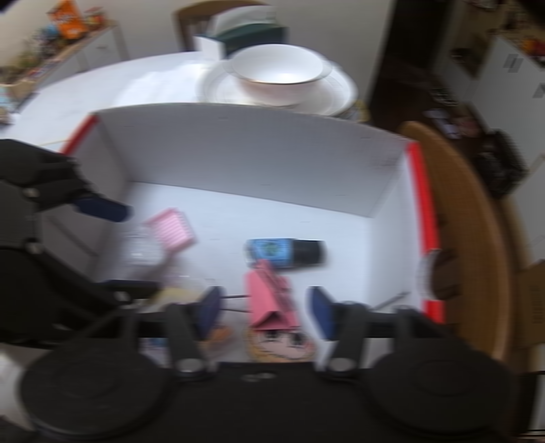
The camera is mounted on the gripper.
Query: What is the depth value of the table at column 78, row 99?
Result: 0.394 m
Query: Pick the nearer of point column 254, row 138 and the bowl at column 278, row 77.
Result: point column 254, row 138
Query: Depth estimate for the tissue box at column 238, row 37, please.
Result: 0.326 m
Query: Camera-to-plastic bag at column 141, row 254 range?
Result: 0.187 m
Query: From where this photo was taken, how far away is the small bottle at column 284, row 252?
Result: 0.202 m
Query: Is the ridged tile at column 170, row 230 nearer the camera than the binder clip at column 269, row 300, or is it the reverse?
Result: the binder clip
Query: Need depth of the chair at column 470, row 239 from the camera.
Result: 0.243 m
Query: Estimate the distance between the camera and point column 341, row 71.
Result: 1.011 m
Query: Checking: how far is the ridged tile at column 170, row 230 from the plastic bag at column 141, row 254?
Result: 0.053 m
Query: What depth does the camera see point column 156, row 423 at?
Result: 0.035 m
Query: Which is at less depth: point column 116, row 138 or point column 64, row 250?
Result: point column 64, row 250
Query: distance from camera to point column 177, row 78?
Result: 0.377 m
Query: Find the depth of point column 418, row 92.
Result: 1.738 m
